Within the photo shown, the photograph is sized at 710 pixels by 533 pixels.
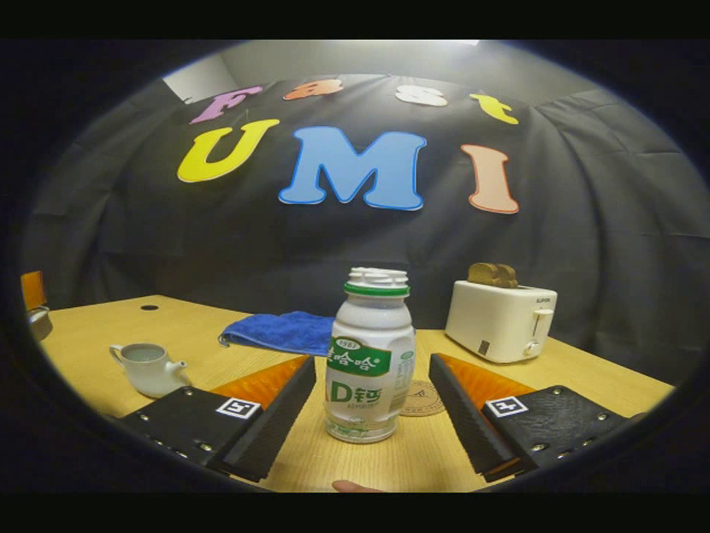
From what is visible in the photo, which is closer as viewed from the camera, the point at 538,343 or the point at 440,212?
the point at 538,343

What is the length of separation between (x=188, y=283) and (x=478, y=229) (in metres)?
0.843

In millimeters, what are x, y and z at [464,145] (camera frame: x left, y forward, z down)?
(-327, 514, -432)

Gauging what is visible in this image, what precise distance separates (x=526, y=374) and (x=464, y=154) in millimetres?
649

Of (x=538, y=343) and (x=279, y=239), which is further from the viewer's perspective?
(x=279, y=239)

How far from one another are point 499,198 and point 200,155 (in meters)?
0.939

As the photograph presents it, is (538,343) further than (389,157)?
No

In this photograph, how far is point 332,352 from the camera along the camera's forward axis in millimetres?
145

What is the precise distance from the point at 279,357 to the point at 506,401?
12.47 inches

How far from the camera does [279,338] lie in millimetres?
344

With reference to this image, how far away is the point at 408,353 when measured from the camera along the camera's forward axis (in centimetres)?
14.2

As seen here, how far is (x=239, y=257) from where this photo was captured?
0.521 metres

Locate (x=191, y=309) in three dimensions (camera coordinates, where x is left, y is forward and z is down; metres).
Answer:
(0.444, 0.465, 0.117)

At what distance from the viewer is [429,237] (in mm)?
526

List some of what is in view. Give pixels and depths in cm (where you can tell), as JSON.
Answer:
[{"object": "water bottle", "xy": [369, 355]}, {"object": "blue cloth", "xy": [276, 331], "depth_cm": 35.7}, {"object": "teapot", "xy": [146, 368]}, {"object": "white toaster", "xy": [500, 320], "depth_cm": 32.0}, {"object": "worktop", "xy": [194, 348], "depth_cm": 26.4}, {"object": "round coaster", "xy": [422, 398], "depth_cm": 22.2}]

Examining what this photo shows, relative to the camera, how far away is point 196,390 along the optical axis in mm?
64

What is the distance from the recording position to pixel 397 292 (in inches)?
5.52

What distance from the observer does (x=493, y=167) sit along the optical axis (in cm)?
51.7
